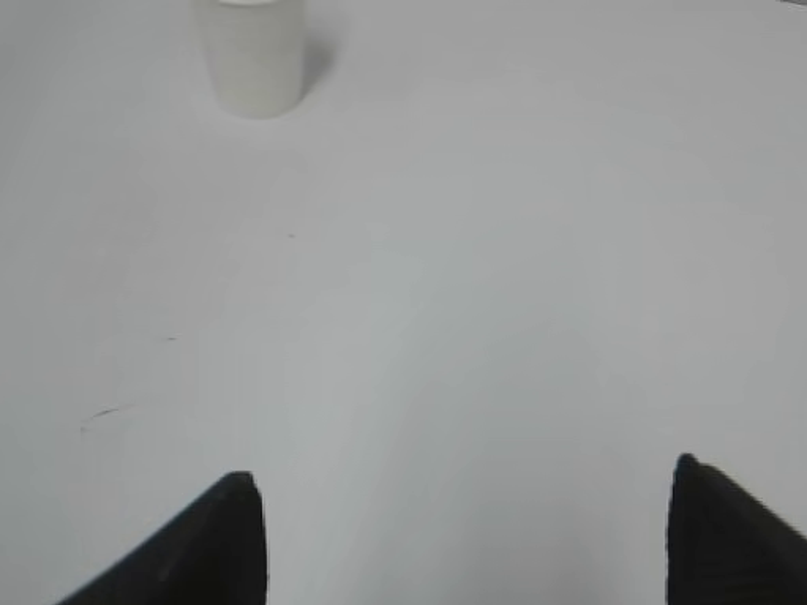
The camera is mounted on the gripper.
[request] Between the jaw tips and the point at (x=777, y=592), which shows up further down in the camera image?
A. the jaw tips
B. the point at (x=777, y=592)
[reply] B. the point at (x=777, y=592)
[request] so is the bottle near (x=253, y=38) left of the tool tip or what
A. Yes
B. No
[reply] A. Yes
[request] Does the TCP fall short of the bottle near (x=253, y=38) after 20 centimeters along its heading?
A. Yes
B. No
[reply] A. Yes
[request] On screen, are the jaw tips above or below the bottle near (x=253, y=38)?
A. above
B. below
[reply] B. below
